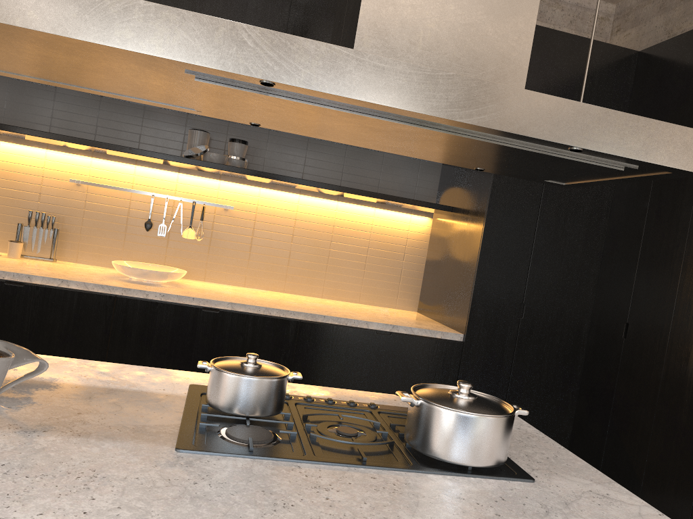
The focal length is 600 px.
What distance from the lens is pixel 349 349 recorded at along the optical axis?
3.78 m

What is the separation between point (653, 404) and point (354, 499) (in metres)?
2.90

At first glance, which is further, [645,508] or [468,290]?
[468,290]

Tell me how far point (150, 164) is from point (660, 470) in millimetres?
3854

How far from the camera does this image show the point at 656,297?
3535 mm

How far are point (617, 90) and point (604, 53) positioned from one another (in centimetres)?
26

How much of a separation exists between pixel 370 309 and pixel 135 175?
2.00 m

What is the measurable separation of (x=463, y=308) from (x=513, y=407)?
8.44 ft

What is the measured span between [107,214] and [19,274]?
1088mm

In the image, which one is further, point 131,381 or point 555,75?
point 555,75

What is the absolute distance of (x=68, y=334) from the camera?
3.45 meters

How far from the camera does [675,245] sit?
11.3 ft

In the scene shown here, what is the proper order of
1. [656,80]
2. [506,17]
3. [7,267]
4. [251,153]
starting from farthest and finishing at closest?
1. [251,153]
2. [656,80]
3. [7,267]
4. [506,17]

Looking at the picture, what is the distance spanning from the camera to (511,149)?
52.4 inches

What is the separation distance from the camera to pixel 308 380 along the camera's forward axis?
12.3ft

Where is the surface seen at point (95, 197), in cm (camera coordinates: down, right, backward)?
(-45, -183, -438)

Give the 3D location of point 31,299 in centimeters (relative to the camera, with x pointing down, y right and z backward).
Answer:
(23, -178, -340)

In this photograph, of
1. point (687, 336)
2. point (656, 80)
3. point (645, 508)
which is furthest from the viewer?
point (656, 80)

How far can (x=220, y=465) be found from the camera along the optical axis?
120 cm

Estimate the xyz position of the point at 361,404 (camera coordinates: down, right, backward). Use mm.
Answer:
(434, 43, -1794)

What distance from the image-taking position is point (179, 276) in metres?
4.03

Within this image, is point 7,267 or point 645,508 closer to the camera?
point 645,508

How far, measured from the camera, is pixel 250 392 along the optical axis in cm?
146
